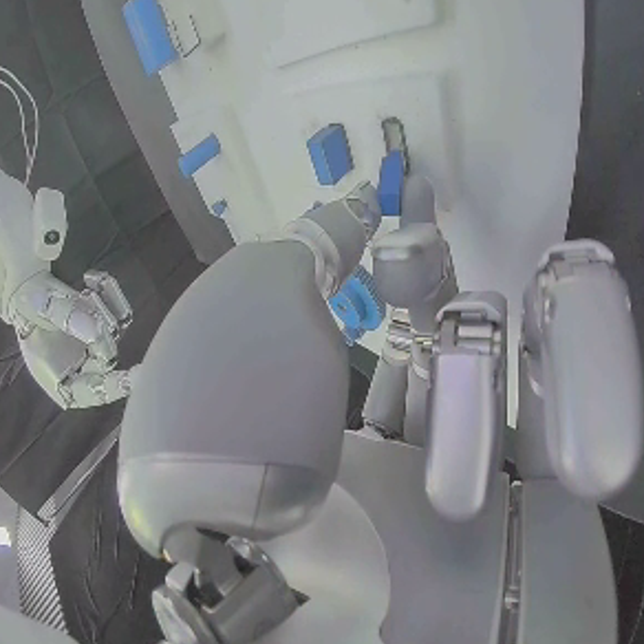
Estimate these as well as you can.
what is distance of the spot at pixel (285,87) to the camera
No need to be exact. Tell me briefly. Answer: The estimated depth of the spot at pixel (285,87) from the camera is 16 cm.
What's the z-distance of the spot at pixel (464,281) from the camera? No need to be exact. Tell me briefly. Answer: The spot at pixel (464,281) has a depth from the camera of 16 cm.
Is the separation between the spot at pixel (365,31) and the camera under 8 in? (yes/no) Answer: yes
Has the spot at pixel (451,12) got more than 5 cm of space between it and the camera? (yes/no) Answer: yes
